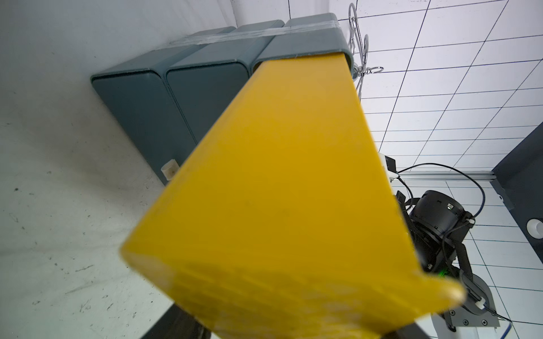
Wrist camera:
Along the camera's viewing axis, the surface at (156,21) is 24.0 cm out.
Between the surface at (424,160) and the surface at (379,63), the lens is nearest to the surface at (379,63).
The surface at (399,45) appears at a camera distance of 49.5 cm.
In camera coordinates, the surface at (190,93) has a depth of 15.8 cm.
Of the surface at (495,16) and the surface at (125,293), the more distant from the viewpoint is the surface at (495,16).
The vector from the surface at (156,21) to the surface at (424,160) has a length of 95.5 cm.
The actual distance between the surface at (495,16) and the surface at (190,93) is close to 67.4 cm.
